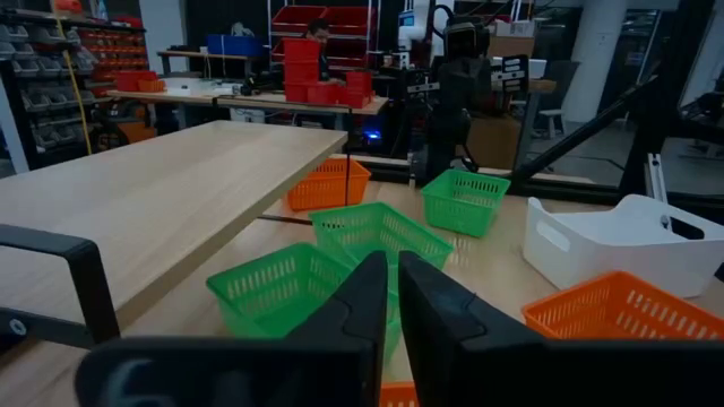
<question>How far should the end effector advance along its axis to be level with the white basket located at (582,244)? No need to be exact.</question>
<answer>approx. 26cm</answer>
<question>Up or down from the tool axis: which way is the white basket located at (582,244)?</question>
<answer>down</answer>
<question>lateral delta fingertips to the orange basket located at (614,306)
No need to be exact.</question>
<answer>24cm to the right</answer>
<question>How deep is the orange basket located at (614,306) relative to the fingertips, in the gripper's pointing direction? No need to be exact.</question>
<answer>approx. 21cm</answer>
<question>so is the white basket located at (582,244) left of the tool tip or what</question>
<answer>no</answer>
